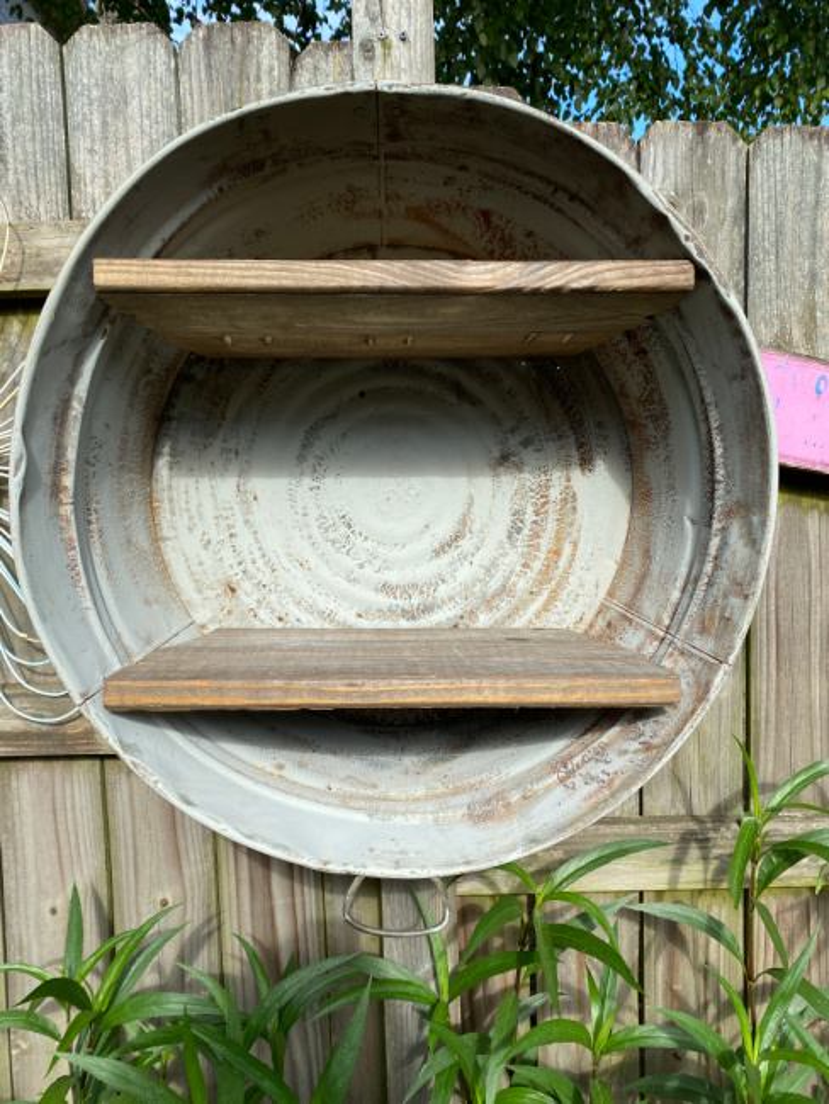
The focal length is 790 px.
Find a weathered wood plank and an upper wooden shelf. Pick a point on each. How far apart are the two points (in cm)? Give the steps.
Weathered wood plank: at (389, 670), depth ~ 61.3 cm
Upper wooden shelf: at (391, 304), depth ~ 58.4 cm
Difference in the image plane ~ 27.3 cm
Depth difference = 61.3 - 58.4 = 2.9 cm
Straight-line distance = sqrt(difference in the image plane**2 + depth difference**2) = sqrt(27.3**2 + 2.9**2) = 27.5 cm
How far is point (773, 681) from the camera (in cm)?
84.8
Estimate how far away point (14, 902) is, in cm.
85.6
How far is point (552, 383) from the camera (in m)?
0.791
